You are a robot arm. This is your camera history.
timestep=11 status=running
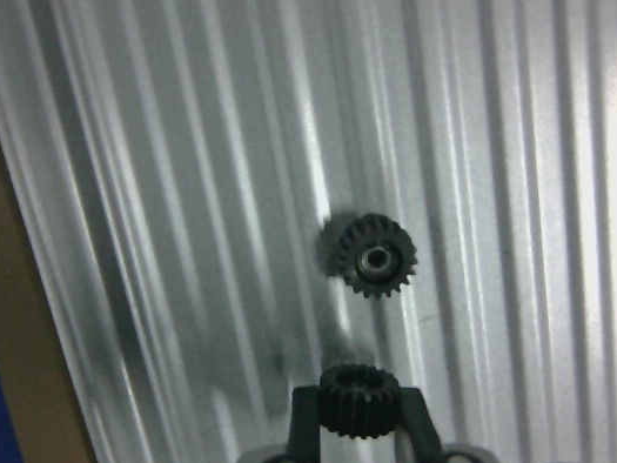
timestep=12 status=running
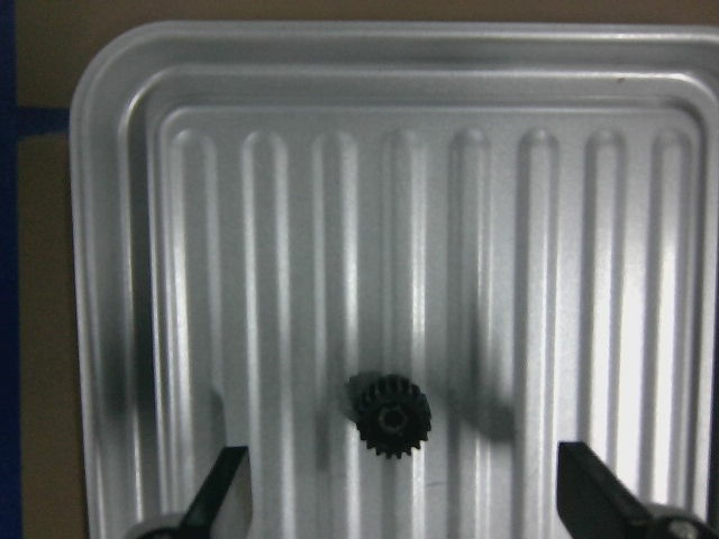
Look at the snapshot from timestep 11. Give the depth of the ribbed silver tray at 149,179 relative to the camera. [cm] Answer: Approx. 15.0 cm
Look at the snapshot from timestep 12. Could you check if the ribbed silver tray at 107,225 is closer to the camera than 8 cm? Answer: No
